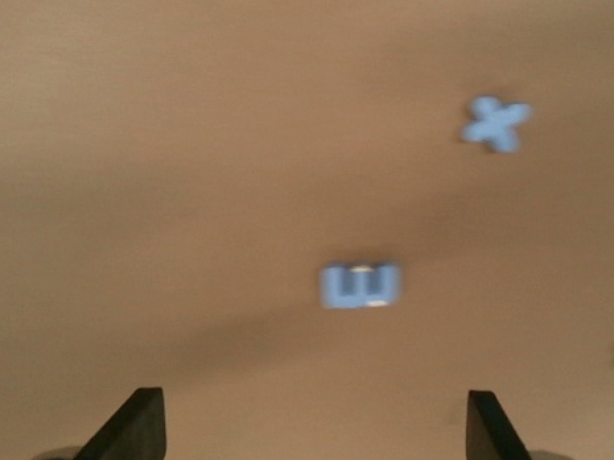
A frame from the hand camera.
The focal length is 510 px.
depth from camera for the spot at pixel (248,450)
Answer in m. 0.312 meters.
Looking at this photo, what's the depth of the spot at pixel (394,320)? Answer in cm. 28.1 centimeters.
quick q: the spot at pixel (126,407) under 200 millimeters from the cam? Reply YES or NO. YES.
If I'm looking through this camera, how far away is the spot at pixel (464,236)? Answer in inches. 10.4 inches.
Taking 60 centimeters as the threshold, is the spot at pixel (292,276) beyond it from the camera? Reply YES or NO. NO.
